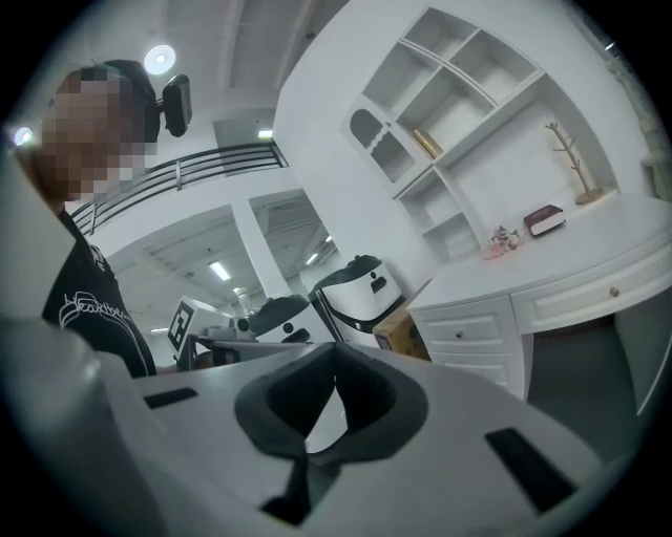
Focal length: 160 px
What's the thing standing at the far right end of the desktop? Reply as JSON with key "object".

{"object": "wooden tree-shaped stand with branches"}

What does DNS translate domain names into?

IP addresses

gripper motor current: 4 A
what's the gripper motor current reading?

The gripper motor current is 4 A.

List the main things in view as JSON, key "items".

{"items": ["person", "desk", "shelves", "drawers", "cardboard box", "railing", "ceiling lights", "gripper"]}

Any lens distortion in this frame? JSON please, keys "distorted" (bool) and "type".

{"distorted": true, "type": "fisheye"}

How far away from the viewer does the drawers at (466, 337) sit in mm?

Around 442 mm.

